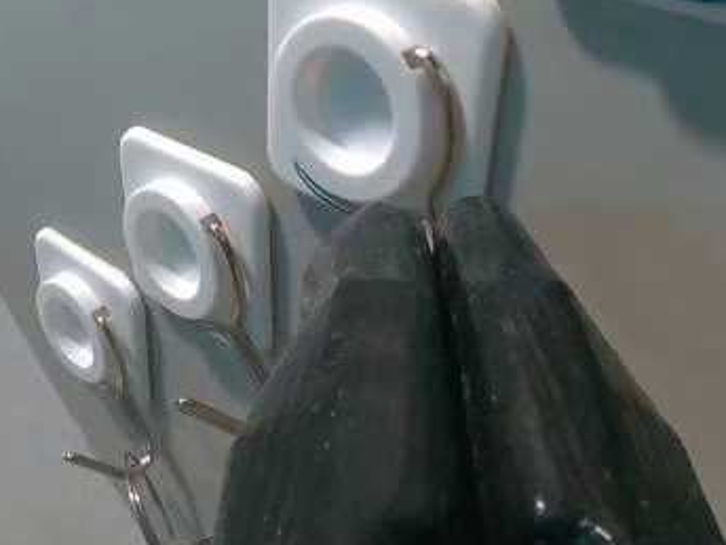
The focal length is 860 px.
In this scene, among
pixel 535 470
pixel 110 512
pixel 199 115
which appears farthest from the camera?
pixel 110 512

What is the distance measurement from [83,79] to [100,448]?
122 millimetres

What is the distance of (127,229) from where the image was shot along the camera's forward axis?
0.179 metres

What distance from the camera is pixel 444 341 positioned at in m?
0.075

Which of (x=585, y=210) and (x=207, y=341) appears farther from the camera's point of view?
(x=207, y=341)

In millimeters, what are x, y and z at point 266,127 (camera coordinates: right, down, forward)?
(-17, -25, 148)

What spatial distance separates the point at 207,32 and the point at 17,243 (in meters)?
0.115

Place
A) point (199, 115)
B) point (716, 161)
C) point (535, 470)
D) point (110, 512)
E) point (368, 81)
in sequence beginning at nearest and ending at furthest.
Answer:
point (535, 470), point (716, 161), point (368, 81), point (199, 115), point (110, 512)

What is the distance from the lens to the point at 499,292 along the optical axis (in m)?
0.075

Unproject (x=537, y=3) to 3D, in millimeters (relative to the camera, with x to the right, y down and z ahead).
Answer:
(22, -34, 106)

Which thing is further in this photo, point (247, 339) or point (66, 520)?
point (66, 520)

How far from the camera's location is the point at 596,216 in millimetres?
111

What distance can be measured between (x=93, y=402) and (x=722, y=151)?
19.7 centimetres

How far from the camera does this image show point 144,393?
22.0cm

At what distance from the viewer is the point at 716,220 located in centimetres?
10.1

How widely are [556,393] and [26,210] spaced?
0.192 m

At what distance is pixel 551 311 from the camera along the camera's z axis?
0.072 m

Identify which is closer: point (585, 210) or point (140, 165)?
point (585, 210)

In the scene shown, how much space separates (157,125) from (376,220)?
9.2cm

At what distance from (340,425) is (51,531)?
312 millimetres

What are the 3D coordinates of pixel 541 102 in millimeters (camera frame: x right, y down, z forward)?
(23, -23, 112)

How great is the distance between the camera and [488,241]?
0.087 m

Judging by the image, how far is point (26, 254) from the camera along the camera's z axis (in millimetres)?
236
